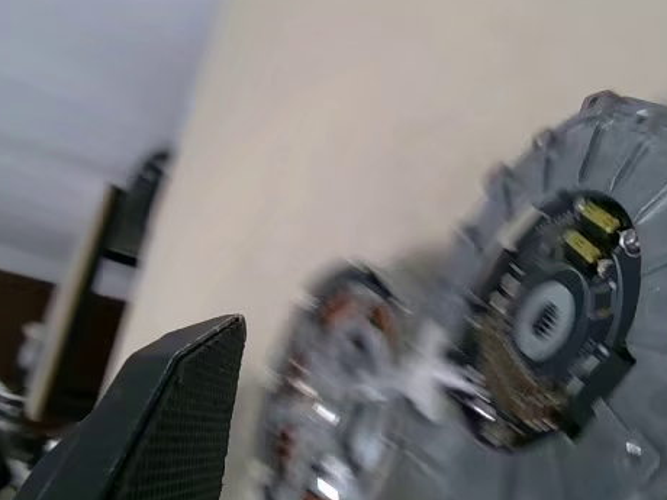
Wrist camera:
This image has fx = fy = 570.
From the viewpoint of this photo, point [181, 489] is 7.3 centimeters away.
The z-distance from the camera to point [487, 203] is 13.8 centimeters.
Point [515, 310] and point [493, 490] are 3.7 centimeters apart.
Point [650, 316] sits 8.2 centimeters from the camera.
The z-distance from the camera to point [516, 215] is 12.7 centimeters.
Point [515, 310] is at a depth of 11.8 centimeters.
